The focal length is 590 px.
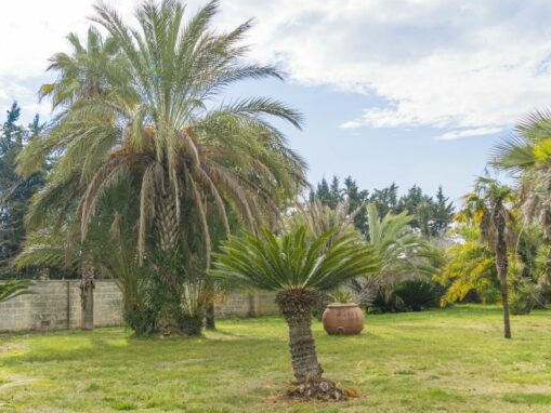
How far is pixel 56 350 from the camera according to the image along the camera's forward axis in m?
12.5

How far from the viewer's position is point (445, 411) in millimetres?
6635

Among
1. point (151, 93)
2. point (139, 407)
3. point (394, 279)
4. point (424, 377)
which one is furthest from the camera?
point (394, 279)

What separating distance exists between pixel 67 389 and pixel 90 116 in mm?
7552

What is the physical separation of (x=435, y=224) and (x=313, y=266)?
4947 cm

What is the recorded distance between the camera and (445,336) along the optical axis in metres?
14.9

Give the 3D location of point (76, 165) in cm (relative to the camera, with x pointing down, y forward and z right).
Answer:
(-101, 1436, -494)

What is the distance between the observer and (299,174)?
1513 centimetres

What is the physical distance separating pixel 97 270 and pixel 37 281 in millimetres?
2327

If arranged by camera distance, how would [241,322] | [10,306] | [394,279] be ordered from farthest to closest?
1. [394,279]
2. [241,322]
3. [10,306]

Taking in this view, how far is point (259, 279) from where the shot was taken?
792 centimetres

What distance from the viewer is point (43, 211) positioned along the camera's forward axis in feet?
50.2

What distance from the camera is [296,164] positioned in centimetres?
1515

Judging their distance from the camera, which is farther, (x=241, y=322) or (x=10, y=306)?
(x=241, y=322)

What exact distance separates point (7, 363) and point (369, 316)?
53.2 feet

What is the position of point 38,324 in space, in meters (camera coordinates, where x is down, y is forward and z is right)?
(3.66, 17.82, -7.31)

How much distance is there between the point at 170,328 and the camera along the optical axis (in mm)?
14694

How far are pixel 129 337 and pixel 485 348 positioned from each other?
27.6ft

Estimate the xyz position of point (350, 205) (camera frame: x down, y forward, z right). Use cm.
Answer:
(-5, 4946, 606)

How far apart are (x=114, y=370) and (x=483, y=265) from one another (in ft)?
56.5

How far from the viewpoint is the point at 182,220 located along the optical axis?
15.2 m

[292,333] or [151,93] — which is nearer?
[292,333]
